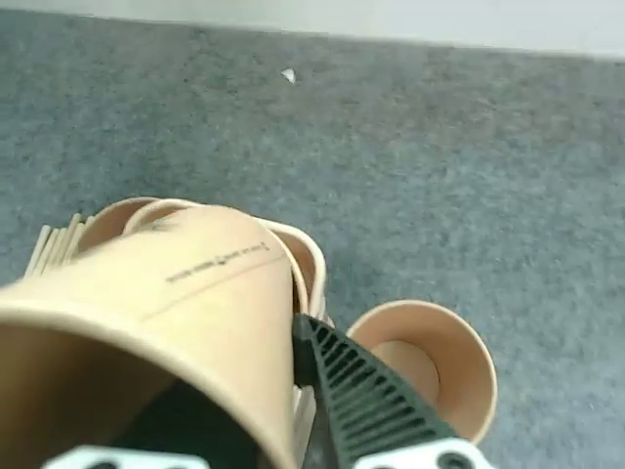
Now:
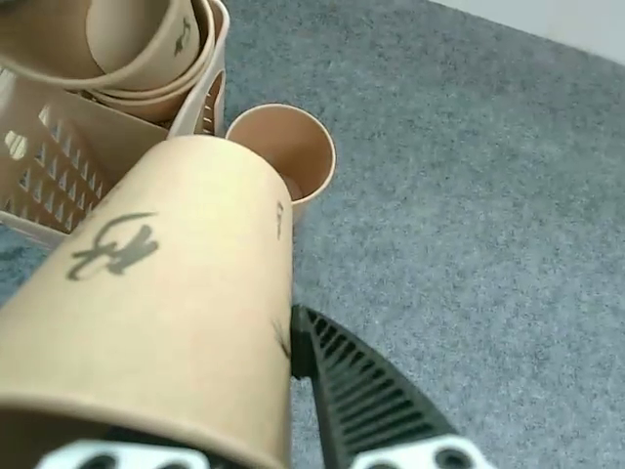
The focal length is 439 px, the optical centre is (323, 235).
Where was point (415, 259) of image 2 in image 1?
[609, 448]
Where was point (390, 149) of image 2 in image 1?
[546, 278]
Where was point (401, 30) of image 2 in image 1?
[535, 102]
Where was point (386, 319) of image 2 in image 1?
out of view
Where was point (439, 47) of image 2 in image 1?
[592, 114]
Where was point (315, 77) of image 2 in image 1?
[429, 191]
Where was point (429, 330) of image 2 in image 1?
out of view
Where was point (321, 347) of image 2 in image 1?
on the gripper
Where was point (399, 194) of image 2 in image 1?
[571, 348]
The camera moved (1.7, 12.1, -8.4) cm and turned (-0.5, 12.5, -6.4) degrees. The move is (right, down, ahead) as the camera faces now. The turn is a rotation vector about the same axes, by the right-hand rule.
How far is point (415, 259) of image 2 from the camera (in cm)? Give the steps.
Same point in image 1: (609, 448)
Lens distortion: small
With the camera's turn undone = (609, 448) rotated by (0.5, -12.5, 6.4) degrees = (466, 445)
Shift in y = 445 − 259 = 186 px
Pixels from centre = 445 − 235 = 210 px
Depth = (focal length × move down − pixels from centre × move ahead) ÷ shift = (439 × 12.1 − 210 × (-8.4)) ÷ 186 = (5311.9 − (-1764)) ÷ 186 = 7075.9 ÷ 186 = 38.0 cm
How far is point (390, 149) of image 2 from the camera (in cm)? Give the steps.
Same point in image 1: (546, 278)
Lens distortion: small
With the camera's turn undone = (546, 278) rotated by (0.5, -12.5, 6.4) degrees = (431, 288)
Shift in y = 288 − 149 = 139 px
Pixels from centre = 288 − 235 = 53 px
Depth = (focal length × move down − pixels from centre × move ahead) ÷ shift = (439 × 12.1 − 53 × (-8.4)) ÷ 139 = (5311.9 − (-445.2)) ÷ 139 = 5757.1 ÷ 139 = 41.4 cm
